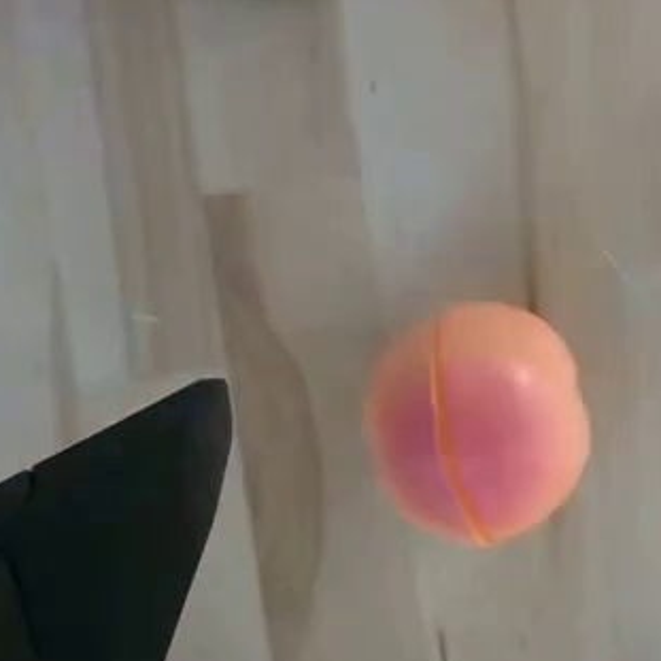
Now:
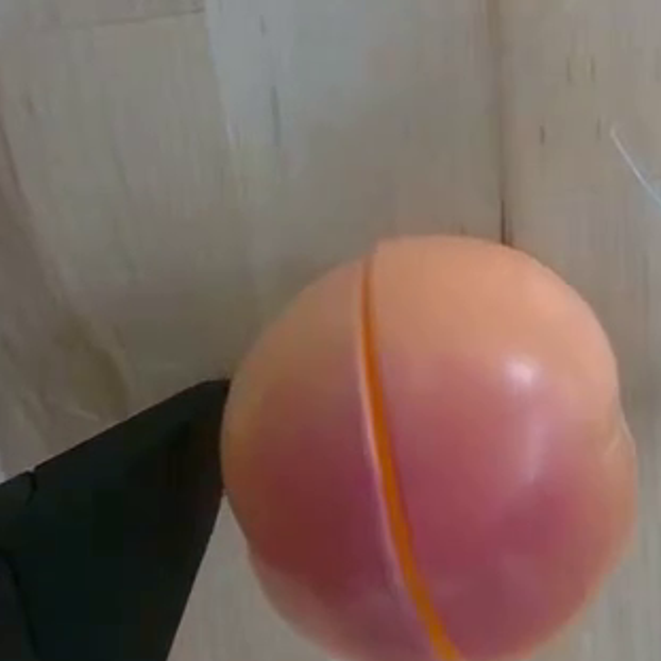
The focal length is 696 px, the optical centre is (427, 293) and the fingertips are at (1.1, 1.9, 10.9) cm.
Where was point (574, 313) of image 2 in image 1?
[556, 352]
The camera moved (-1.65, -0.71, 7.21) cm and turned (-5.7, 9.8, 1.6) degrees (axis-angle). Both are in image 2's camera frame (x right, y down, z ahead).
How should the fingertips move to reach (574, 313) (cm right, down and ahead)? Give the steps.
In image 1: (556, 352)
Lens distortion: small
Corrected for the turn = (556, 352) rotated by (5.7, -9.8, -1.6) degrees = (436, 280)
Disparity in x = 436 − 574 = -138 px
Pixels from centre = 436 − 427 = 9 px
Depth = (focal length × move right − pixels from centre × move ahead) ÷ disparity = (696 × (-1.65) − 9 × 7.21) ÷ (-138) = (-1148.4 − 64.89) ÷ (-138) = -1213.29 ÷ (-138) = 8.8 cm
Right of the camera = (x − centre x) × depth ÷ focal length = (574 − 427) × 8.8 ÷ 696 = 1.9 cm
Down from the camera = (y − centre y) × depth ÷ focal length = (313 − 293) × 8.8 ÷ 696 = 0.3 cm
From the fingertips = (right, down, depth) − fingertips = (1.9, 0.3, 8.8) − (1.1, 1.9, 10.9) = (0.8, -1.6, -2.1) cm
Is that point where the fingertips would close? no
